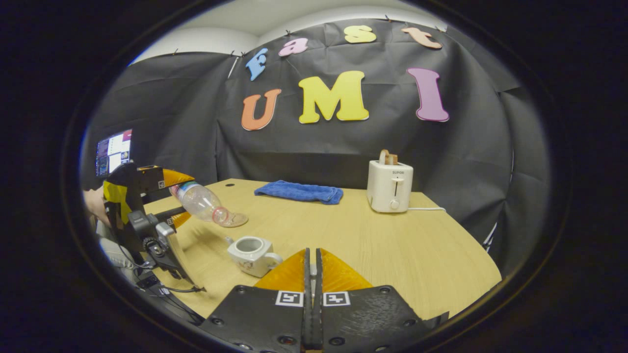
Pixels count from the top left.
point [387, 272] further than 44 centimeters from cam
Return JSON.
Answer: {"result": false}
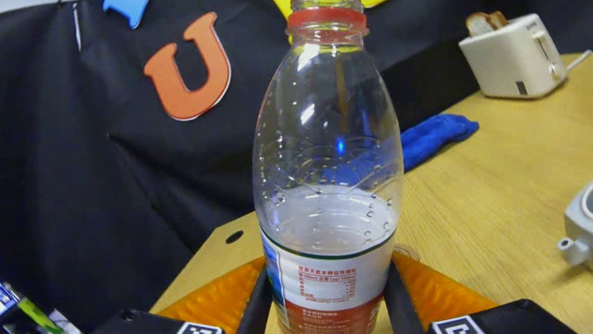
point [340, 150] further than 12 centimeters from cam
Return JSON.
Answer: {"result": false}
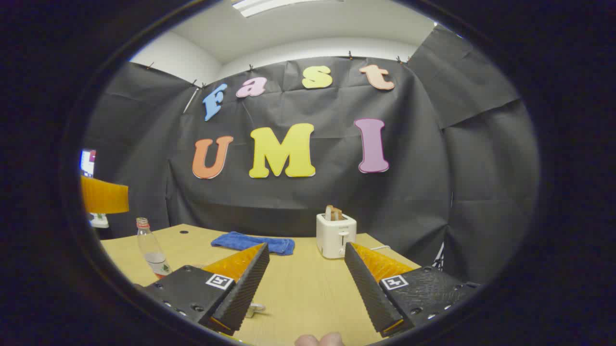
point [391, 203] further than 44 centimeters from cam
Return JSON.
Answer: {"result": true}
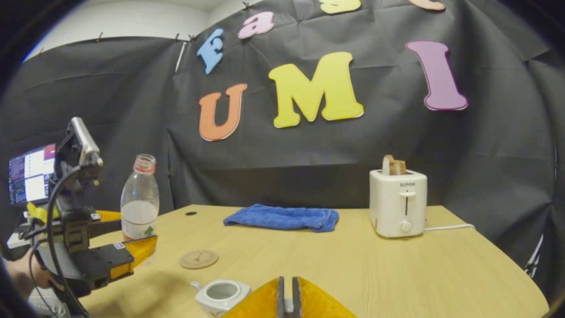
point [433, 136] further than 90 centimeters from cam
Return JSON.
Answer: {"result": false}
